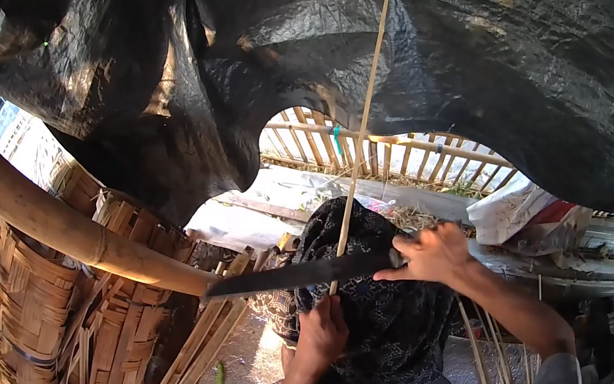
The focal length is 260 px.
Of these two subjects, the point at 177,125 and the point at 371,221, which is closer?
the point at 371,221

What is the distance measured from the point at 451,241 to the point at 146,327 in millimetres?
751

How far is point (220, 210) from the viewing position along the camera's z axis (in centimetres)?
158.2

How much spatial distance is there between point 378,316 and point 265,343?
42.6 centimetres

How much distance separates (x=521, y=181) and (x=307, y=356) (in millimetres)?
1060

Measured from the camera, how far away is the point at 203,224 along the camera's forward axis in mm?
1456

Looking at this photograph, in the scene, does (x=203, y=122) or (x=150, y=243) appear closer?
(x=150, y=243)

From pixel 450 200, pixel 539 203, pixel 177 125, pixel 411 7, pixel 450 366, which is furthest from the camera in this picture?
pixel 450 200

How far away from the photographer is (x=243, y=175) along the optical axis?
991mm

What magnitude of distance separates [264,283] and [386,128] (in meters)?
0.669

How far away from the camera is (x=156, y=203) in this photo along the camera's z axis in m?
1.267

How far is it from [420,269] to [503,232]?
0.954 metres

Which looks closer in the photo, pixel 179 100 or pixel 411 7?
pixel 411 7

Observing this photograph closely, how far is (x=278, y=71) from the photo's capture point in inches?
35.00

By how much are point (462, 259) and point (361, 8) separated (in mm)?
641

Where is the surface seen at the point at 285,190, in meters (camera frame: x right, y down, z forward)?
(-0.127, -0.010, 1.546)

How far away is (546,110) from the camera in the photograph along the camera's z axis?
43.5 centimetres

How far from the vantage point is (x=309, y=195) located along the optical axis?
147.8 cm

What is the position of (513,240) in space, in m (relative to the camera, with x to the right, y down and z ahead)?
(0.970, 0.268, 0.925)

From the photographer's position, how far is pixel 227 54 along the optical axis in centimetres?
76.2

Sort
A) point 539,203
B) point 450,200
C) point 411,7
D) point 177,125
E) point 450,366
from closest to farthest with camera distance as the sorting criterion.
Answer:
point 450,366
point 411,7
point 539,203
point 177,125
point 450,200

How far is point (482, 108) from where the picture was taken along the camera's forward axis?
0.652 metres

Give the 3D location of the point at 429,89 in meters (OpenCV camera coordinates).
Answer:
(0.391, -0.317, 0.712)
